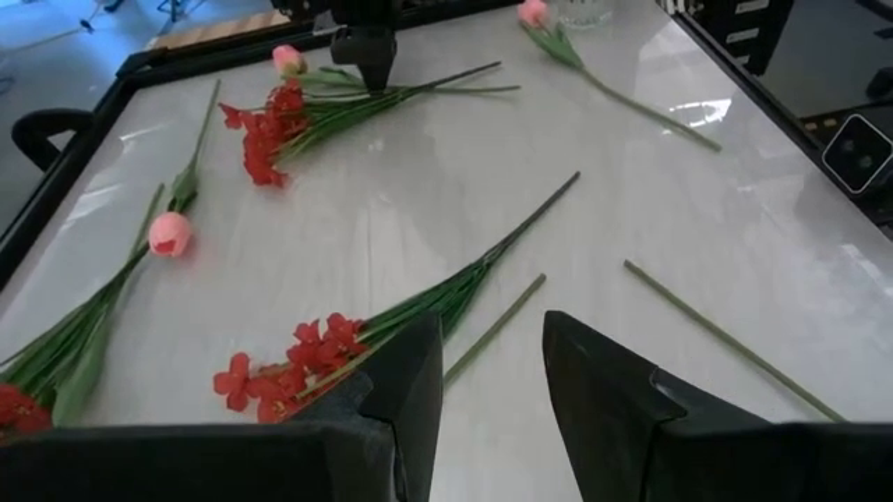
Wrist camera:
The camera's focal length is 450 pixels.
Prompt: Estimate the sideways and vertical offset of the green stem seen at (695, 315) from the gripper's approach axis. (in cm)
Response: 14.5cm right; 7.9cm down.

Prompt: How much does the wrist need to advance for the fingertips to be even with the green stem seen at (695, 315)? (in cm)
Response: 16.0cm.

